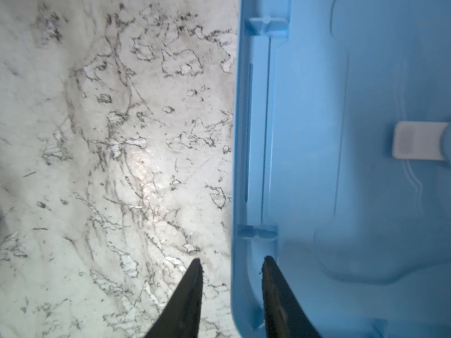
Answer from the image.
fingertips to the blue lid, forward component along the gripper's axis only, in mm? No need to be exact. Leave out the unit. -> 16
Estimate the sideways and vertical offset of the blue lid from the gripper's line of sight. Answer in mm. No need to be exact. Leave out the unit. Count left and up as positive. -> -88, 6
